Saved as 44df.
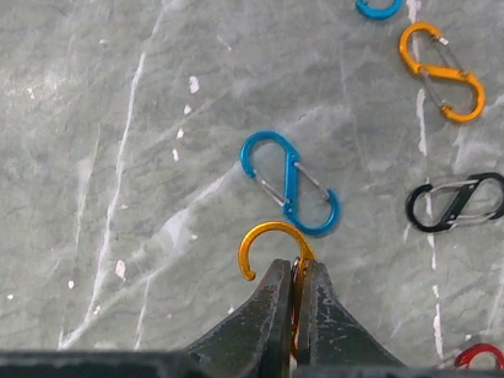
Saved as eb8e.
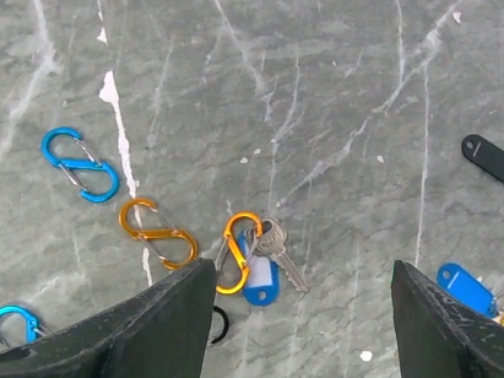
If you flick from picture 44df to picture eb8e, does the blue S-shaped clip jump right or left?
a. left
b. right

a

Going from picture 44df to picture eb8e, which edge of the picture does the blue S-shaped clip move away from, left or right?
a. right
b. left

a

